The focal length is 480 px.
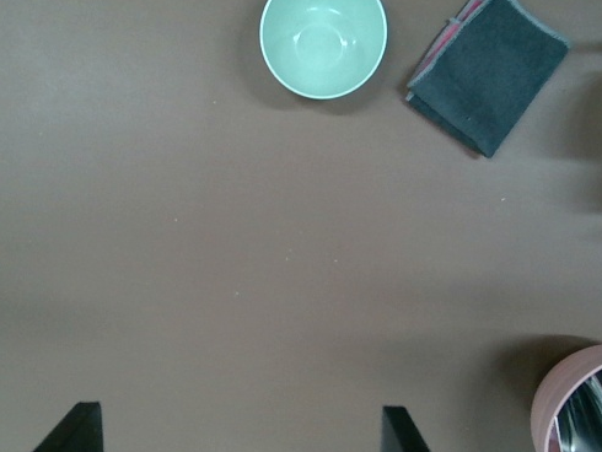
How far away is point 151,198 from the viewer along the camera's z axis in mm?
517

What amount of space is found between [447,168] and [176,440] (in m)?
0.444

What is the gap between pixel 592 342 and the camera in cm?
55.0

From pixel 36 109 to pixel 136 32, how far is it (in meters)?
0.138

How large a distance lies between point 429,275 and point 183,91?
33.4cm

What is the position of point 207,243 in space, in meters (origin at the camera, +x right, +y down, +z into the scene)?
(-0.105, 0.020, 0.524)

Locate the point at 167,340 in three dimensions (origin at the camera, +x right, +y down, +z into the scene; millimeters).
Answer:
(-154, 133, 537)

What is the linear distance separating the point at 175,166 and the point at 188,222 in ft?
0.207

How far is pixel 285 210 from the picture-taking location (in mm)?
522

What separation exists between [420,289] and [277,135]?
23.3 centimetres

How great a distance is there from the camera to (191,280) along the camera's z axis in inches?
20.83

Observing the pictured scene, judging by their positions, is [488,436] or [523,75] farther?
[488,436]

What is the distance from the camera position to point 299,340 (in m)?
0.541

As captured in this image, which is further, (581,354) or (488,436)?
(488,436)

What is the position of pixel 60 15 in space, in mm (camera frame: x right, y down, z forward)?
(-252, -221, 490)

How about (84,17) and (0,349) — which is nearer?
(84,17)

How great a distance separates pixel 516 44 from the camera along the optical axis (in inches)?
19.44

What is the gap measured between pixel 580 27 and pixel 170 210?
0.470 m

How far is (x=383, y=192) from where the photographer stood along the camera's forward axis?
1.715ft

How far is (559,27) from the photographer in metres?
0.507

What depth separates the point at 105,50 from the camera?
1.626 feet
